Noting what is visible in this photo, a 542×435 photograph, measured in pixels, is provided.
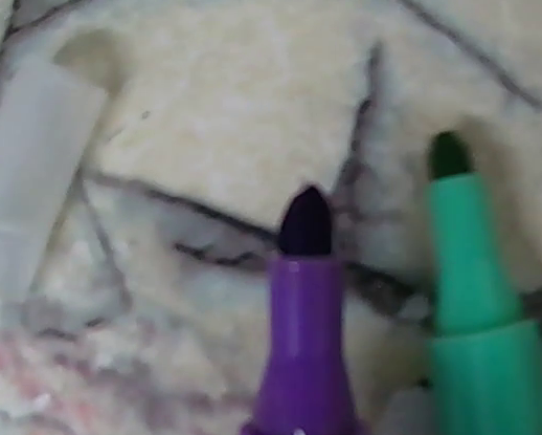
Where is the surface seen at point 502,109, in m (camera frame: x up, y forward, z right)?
(0.016, 0.097, 0.033)

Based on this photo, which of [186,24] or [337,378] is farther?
[186,24]

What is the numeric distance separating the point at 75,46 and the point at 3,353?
5.2 centimetres

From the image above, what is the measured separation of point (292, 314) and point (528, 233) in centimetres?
4.2

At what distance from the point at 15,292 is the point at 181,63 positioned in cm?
4.6

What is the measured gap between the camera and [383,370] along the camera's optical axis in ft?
0.315

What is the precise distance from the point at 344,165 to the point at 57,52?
0.174 ft

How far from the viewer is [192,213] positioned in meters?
0.105

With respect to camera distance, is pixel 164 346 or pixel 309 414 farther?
pixel 164 346

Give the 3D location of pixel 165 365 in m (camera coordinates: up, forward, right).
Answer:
(-0.022, 0.103, -0.016)

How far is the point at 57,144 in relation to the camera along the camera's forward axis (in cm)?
11.2

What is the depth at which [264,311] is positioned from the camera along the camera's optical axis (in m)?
0.101

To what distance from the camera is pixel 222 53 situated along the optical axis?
0.107 m

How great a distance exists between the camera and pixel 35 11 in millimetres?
117

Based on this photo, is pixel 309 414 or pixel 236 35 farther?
pixel 236 35

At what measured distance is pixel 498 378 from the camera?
0.081m

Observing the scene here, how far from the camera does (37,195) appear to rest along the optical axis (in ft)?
0.365

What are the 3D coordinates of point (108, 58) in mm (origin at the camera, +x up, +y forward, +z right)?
(26, 112, -27)

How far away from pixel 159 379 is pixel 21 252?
0.104 feet

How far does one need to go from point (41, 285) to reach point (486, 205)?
0.226ft

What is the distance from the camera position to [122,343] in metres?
0.105
